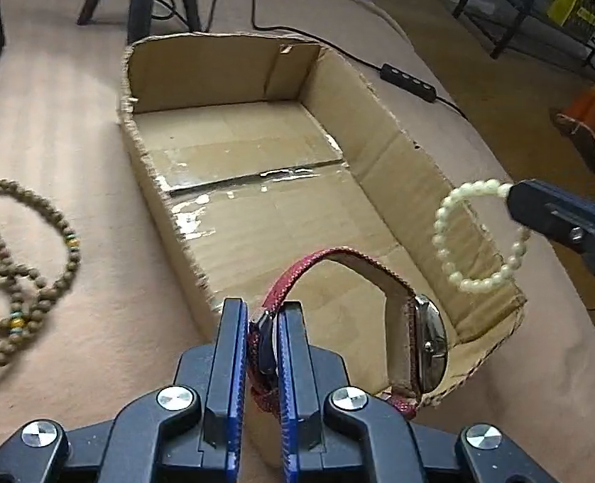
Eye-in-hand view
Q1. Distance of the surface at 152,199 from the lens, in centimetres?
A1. Depth: 22.9 centimetres.

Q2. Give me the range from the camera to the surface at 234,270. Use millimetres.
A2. 253 millimetres from the camera.

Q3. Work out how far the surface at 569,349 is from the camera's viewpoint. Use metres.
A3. Approximately 0.333 metres.

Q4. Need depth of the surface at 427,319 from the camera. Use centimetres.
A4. Somewhere near 12.4 centimetres.

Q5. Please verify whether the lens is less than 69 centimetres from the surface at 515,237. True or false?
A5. true

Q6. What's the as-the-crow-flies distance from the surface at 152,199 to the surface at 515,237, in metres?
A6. I get 0.327 metres.

